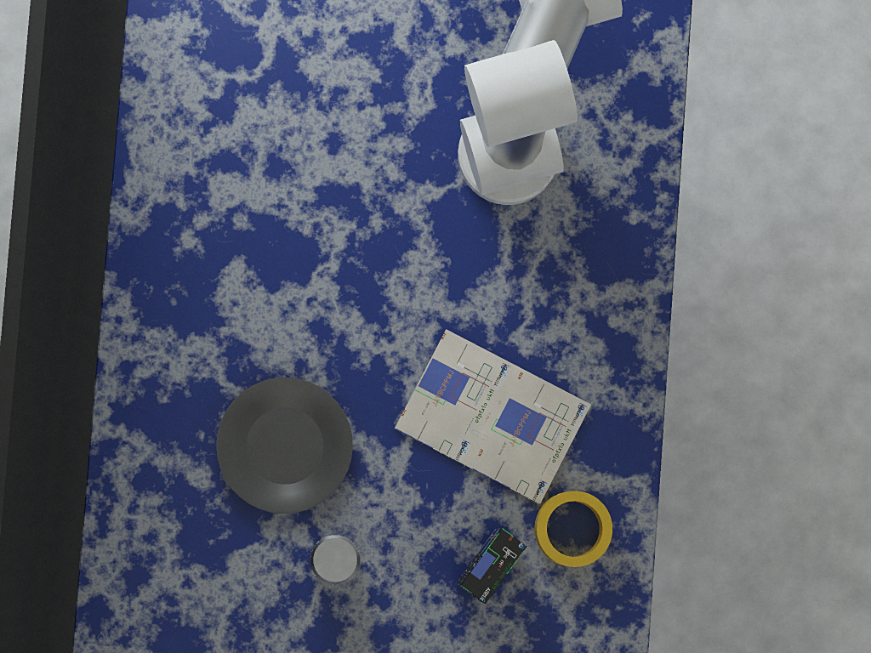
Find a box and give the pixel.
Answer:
(491, 564)

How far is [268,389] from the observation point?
3.71 meters

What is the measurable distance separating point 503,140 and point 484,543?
64.2cm

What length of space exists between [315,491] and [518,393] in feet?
1.02

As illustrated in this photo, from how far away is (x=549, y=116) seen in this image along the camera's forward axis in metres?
3.33

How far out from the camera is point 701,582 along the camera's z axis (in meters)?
4.37

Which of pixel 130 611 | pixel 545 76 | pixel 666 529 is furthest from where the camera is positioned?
pixel 666 529

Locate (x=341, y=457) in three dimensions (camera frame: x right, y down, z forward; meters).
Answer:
(-0.129, 0.180, 3.704)

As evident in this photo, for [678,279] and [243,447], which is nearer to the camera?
[243,447]

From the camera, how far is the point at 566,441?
12.209 feet

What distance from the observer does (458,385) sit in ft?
12.21

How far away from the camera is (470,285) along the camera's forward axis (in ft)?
12.29

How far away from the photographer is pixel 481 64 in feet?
10.96

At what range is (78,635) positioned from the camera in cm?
369.1

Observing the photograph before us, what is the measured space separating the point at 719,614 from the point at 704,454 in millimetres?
259

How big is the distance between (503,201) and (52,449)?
0.71 m

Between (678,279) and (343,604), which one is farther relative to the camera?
(678,279)

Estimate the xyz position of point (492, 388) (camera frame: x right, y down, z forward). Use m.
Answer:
(0.079, 0.086, 3.724)

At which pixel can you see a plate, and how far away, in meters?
(284, 445), 3.715 meters
